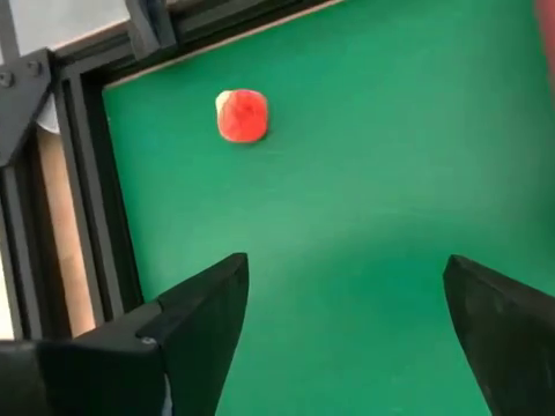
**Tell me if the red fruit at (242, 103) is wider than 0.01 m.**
yes

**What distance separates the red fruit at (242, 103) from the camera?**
Close to 0.196 m.

